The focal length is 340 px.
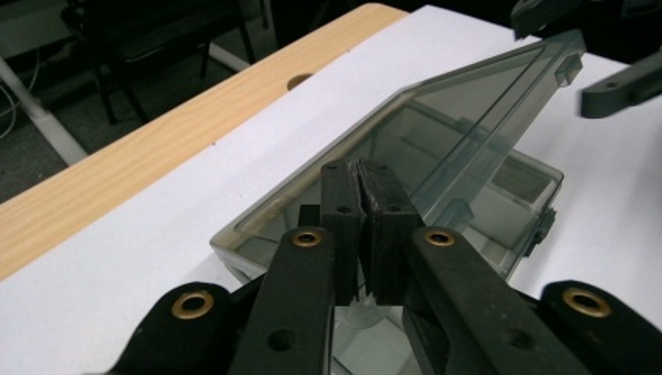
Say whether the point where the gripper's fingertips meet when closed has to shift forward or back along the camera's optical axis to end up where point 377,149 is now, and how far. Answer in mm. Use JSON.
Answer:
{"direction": "forward", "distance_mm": 144}

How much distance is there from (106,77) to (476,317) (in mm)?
1690

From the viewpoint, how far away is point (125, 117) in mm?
1305

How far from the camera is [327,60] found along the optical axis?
0.44m

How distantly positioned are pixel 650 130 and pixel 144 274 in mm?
460

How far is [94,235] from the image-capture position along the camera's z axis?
0.814 feet

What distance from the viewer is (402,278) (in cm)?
8.0

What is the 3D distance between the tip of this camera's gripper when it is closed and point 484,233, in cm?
17.5

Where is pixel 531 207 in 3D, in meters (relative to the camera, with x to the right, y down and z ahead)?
(0.155, 0.015, 0.259)

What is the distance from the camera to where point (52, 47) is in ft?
4.77

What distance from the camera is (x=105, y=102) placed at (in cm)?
116.8

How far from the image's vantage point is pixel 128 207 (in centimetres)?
26.4

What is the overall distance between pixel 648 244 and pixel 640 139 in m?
0.13

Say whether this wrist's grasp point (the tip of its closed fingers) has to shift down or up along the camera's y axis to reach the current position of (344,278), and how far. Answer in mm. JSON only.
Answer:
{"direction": "down", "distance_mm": 20}

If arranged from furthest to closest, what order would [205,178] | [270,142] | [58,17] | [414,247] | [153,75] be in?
[153,75] → [58,17] → [270,142] → [205,178] → [414,247]

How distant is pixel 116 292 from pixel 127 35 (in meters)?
0.91

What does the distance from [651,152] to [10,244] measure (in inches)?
21.66

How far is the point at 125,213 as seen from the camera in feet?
0.86

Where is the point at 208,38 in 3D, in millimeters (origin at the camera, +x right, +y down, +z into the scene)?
(-359, -437, 988)

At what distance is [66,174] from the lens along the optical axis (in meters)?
0.31

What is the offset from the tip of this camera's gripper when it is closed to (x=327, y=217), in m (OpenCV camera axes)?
(-0.011, 0.005, -0.033)

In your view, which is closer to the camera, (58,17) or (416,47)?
(416,47)

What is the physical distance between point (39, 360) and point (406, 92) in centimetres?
30.3

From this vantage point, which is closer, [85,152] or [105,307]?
[105,307]

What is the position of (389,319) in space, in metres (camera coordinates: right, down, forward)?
(0.036, 0.082, 0.209)

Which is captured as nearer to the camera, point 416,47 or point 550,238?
point 550,238

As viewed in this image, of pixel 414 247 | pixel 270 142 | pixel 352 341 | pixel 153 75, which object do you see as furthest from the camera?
pixel 153 75
